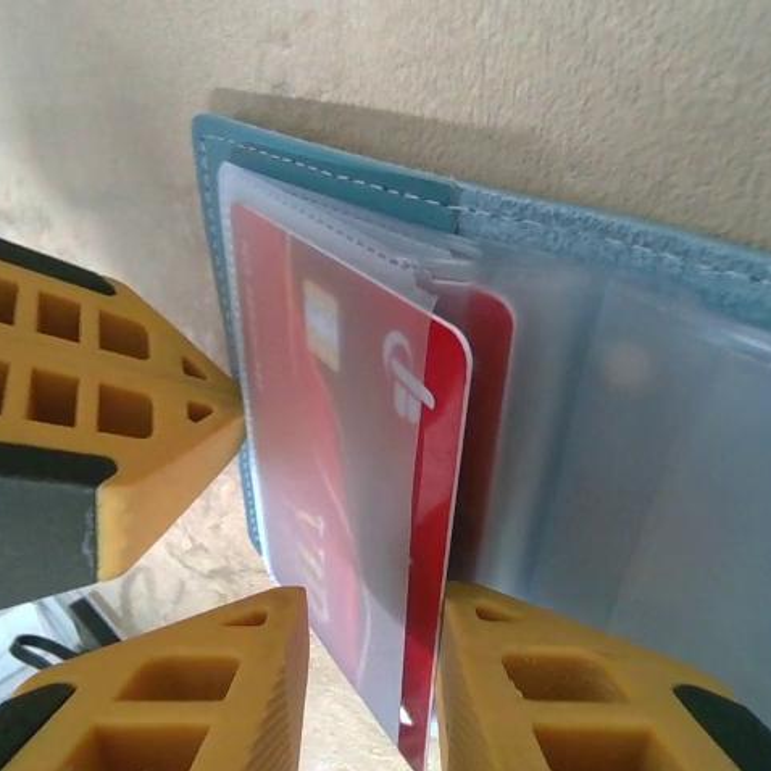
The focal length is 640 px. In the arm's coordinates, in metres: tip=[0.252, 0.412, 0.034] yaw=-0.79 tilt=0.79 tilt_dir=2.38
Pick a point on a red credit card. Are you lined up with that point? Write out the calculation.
Red credit card: pixel (357, 434)
Going straight down, the gripper lands at: (389, 600)
Gap right in the picture ~ -0.008 m
Gap up in the picture ~ 0.026 m
Picture right, in the arm's axes = (cos(yaw), sin(yaw)) = (cos(-0.79), sin(-0.79)) = (0.704, -0.710)
Picture up, in the arm's axes = (-sin(yaw), cos(yaw)) = (0.710, 0.704)
Move = gap right * picture right + gap up * picture up = -0.008 * (0.704, -0.710) + 0.026 * (0.710, 0.704) = (0.013, 0.024) m
New position = tip + move = (0.252, 0.412) + (0.013, 0.024) = (0.265, 0.436) m
Distance to move = sqrt(0.013**2 + 0.024**2) = 0.027 m
Lined up (within 0.02 m)? 0.027 >= 0.02, so no
